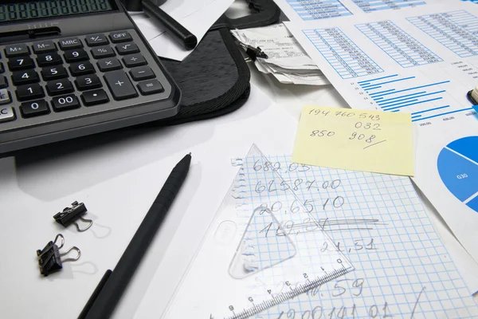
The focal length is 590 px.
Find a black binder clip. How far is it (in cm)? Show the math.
Location: (54, 256)
Edges: (40, 266), (75, 246)
Size in pixels = √((75 − 40)² + (266 − 246)²) = 40 px
Real size ≈ 2.2 cm
Distance from the camera = focal length × real size ÷ size in pixels = 590 × 2.2 ÷ 40 = 32.5 cm
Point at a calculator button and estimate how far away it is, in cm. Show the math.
Location: (119, 84)
Edges: (107, 72), (131, 96)
Size in pixels = √((131 − 107)² + (96 − 72)²) = 34 px
Real size ≈ 2.2 cm
Distance from the camera = focal length × real size ÷ size in pixels = 590 × 2.2 ÷ 34 = 38.2 cm
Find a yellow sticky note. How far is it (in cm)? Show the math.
Location: (354, 139)
Edges: (297, 135), (412, 146)
Size in pixels = √((412 − 297)² + (146 − 135)²) = 116 px
Real size ≈ 7.8 cm
Distance from the camera = focal length × real size ÷ size in pixels = 590 × 7.8 ÷ 116 = 39.7 cm
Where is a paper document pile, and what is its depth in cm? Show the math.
Location: (282, 55)
Edges: (234, 29), (323, 84)
Size in pixels = √((323 − 234)² + (84 − 29)²) = 105 px
Real size ≈ 8.2 cm
Distance from the camera = focal length × real size ÷ size in pixels = 590 × 8.2 ÷ 105 = 46.1 cm
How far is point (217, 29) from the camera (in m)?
0.476
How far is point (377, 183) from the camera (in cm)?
37.3
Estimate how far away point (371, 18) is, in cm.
52.2
